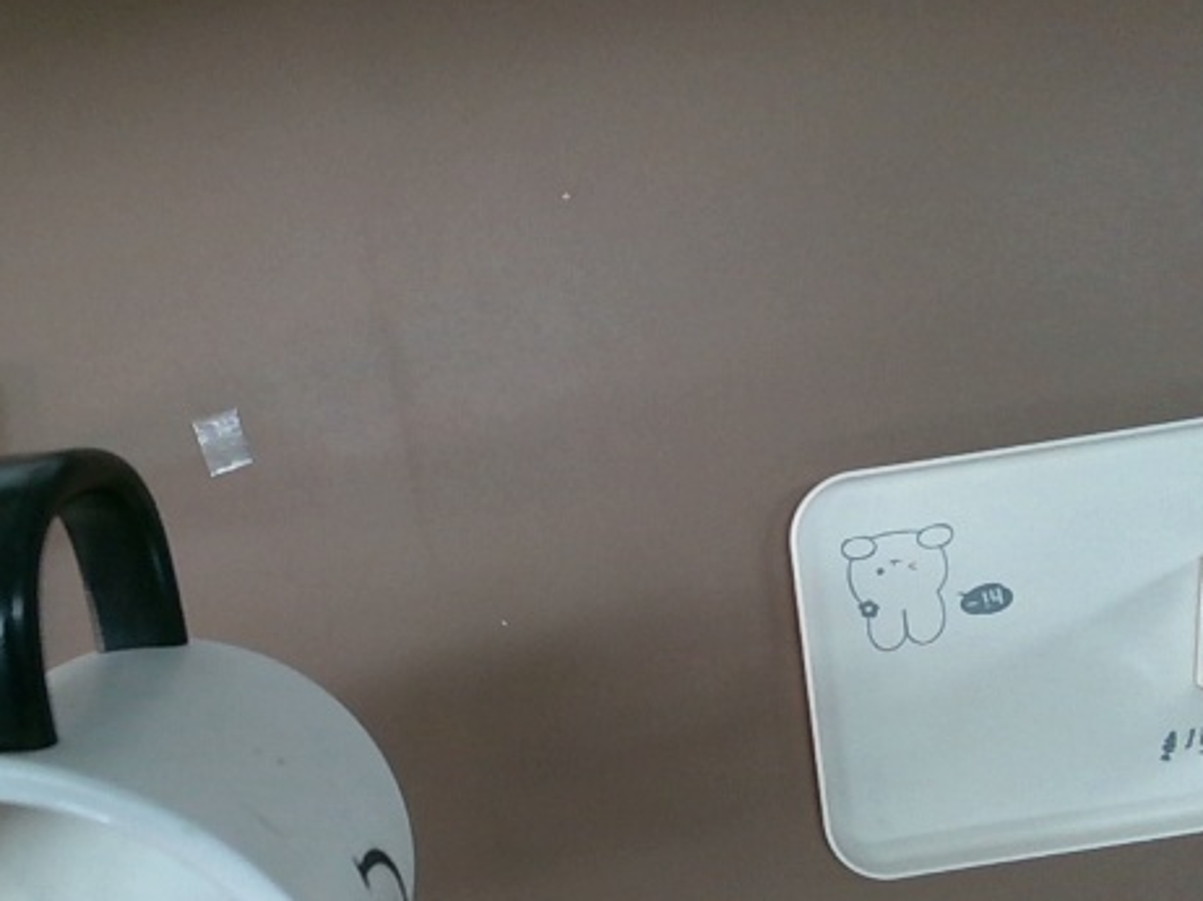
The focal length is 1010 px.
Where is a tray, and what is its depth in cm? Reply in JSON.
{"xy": [998, 602], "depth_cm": 53.1}
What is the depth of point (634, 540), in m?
0.529
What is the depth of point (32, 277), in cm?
51.5
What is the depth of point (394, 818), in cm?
16.3
